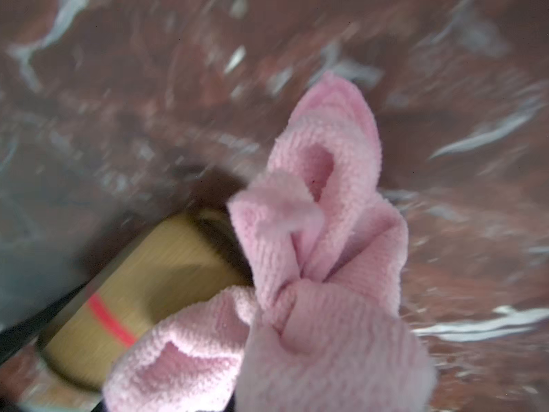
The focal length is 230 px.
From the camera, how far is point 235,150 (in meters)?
0.10

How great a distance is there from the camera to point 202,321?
9.4cm

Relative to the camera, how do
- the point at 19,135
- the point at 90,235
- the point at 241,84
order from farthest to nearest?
the point at 90,235, the point at 19,135, the point at 241,84

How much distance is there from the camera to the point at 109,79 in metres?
0.10

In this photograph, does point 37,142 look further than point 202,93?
Yes

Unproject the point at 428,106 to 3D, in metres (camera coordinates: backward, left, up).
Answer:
(-0.086, -0.059, 0.035)

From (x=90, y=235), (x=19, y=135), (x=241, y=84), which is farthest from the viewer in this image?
(x=90, y=235)

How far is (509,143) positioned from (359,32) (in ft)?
0.24

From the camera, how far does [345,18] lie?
0.254 ft

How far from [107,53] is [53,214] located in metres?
0.10

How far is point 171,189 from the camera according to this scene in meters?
0.12

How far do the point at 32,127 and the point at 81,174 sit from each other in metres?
0.03

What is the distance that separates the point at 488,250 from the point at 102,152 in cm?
19.3

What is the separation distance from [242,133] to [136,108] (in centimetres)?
4.7

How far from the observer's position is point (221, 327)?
0.300 feet

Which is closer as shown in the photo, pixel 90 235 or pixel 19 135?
pixel 19 135

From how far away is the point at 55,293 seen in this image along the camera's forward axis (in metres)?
0.17

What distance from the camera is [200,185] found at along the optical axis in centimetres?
11.5

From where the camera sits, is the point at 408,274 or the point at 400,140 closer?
the point at 400,140

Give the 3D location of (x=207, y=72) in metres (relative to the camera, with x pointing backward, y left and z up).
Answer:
(-0.092, 0.026, 0.049)

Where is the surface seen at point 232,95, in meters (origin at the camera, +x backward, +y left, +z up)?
(-0.094, 0.017, 0.042)

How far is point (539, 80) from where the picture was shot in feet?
0.25
